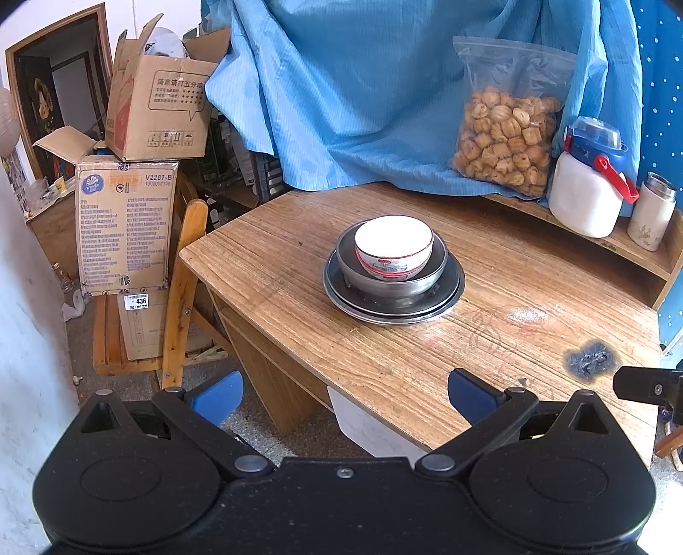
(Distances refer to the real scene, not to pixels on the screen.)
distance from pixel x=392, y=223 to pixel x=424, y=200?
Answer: 0.240 meters
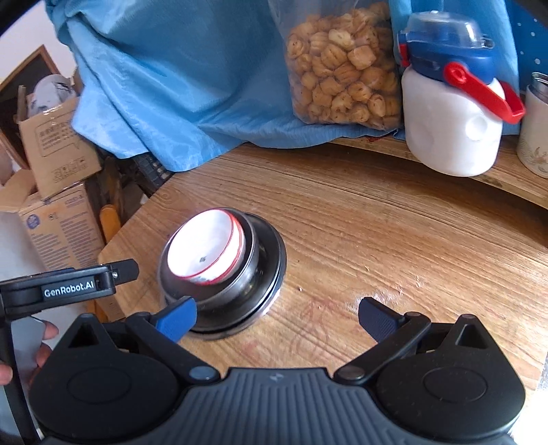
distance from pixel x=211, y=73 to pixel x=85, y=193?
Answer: 0.402 meters
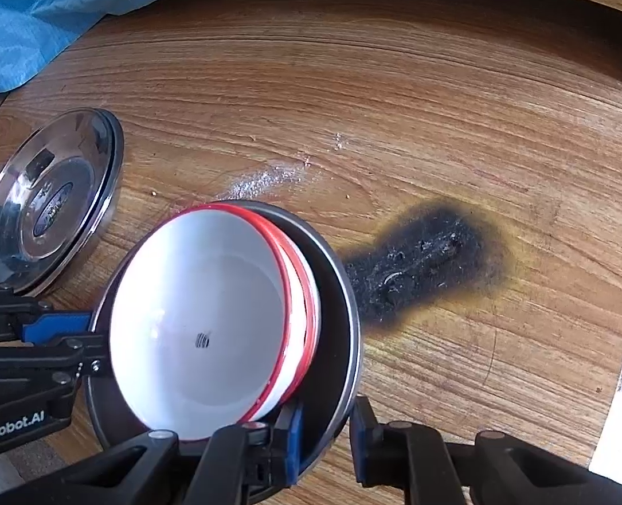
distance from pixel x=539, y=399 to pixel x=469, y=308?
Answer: 0.053 meters
